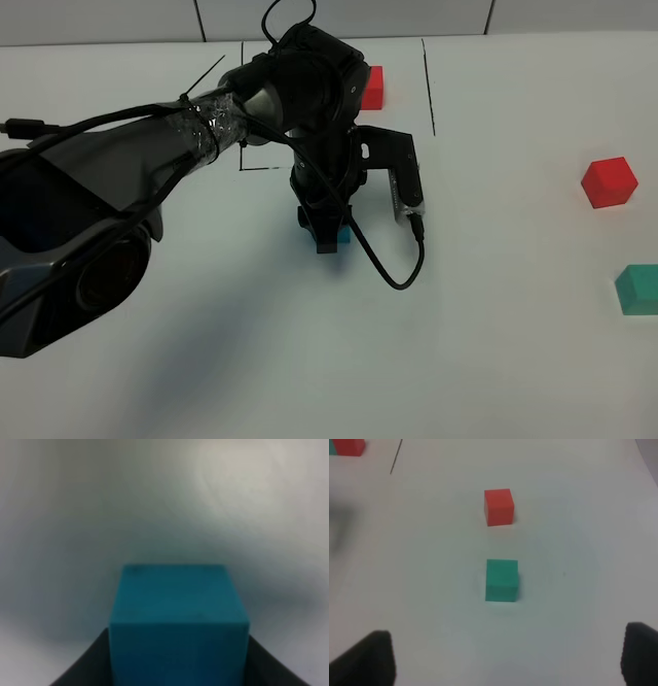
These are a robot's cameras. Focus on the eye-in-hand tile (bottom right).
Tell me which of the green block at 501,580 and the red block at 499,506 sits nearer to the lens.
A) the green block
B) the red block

A) the green block

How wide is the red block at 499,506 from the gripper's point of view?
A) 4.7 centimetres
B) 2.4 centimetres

A) 4.7 centimetres

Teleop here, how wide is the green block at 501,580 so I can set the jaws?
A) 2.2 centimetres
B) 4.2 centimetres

B) 4.2 centimetres

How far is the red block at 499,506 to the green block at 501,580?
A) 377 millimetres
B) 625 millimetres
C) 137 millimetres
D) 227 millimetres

C) 137 millimetres

